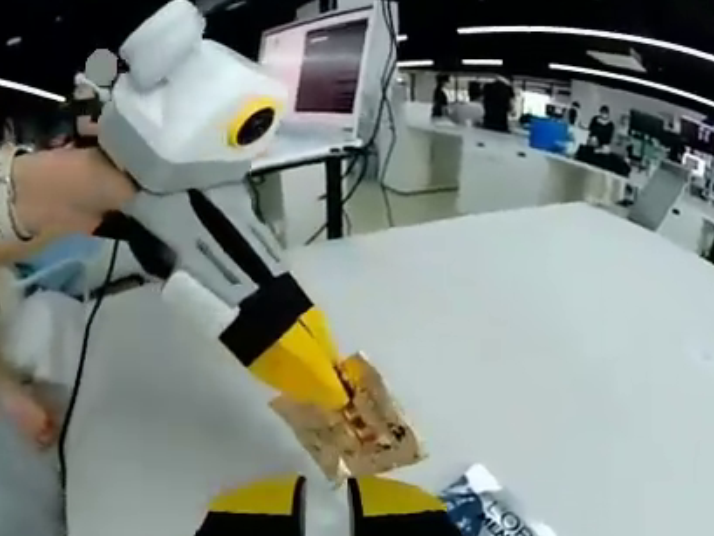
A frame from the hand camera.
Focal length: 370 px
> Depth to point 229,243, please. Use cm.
~18.2 centimetres
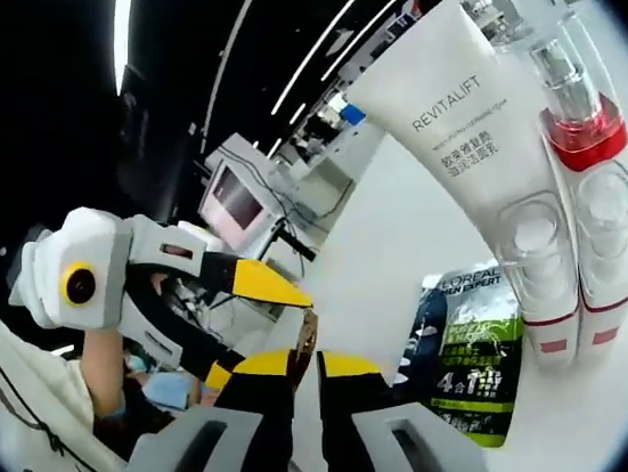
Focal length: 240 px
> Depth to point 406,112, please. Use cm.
~7.5 centimetres
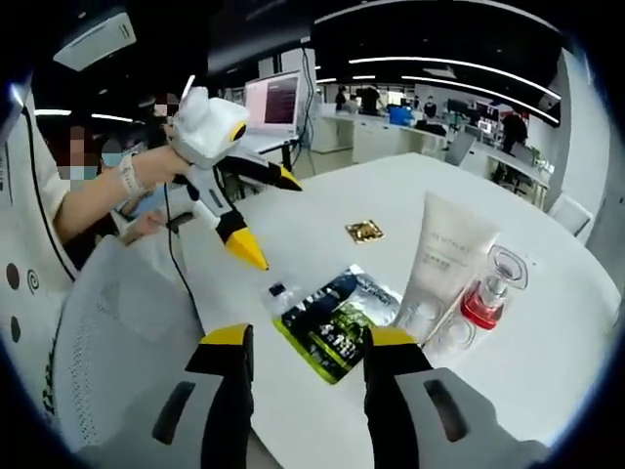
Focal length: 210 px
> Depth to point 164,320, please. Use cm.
~22.3 centimetres
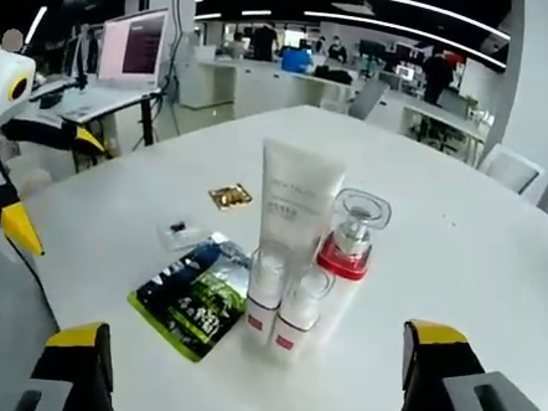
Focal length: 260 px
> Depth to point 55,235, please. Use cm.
~31.4 centimetres
